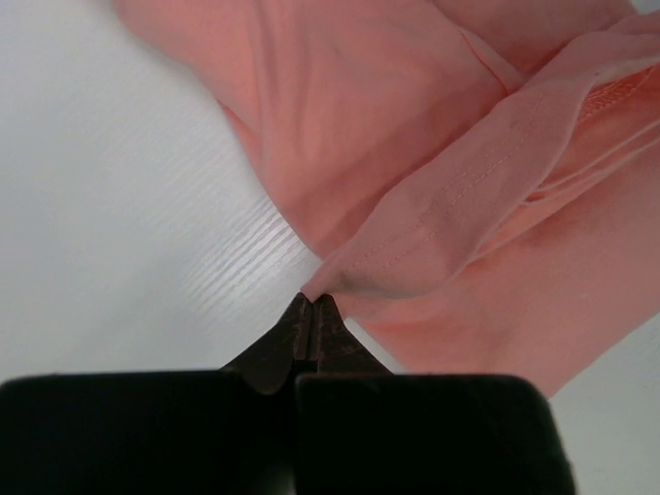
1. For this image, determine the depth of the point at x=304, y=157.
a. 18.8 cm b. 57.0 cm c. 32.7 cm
a
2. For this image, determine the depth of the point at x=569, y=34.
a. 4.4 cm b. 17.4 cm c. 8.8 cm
b
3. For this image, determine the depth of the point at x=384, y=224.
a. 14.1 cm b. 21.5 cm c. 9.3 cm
a
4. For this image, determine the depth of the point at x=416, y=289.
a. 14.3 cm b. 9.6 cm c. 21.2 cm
a
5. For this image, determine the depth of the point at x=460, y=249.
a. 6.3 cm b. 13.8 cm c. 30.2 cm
b
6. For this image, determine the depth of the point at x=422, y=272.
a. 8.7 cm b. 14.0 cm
b
